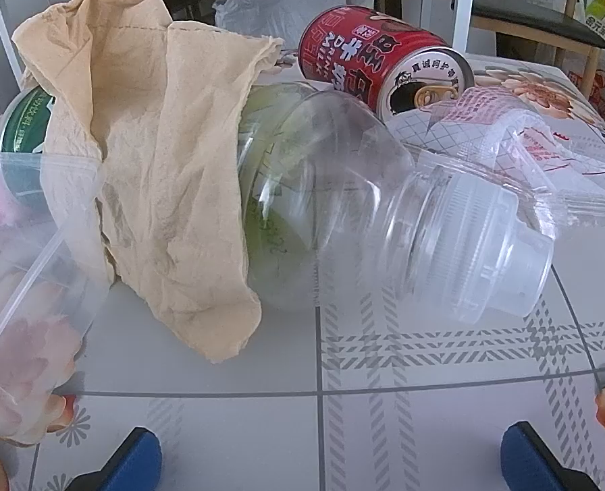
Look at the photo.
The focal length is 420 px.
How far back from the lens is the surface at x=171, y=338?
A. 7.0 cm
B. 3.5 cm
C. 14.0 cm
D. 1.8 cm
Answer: C
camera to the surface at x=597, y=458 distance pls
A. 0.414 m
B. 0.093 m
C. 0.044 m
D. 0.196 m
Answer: B
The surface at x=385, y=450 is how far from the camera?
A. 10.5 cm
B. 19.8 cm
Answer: A
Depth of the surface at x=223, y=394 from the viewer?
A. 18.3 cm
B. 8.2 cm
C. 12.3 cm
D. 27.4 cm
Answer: C
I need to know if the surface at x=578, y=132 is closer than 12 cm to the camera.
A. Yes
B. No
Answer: B
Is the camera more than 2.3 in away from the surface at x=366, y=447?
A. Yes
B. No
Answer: A
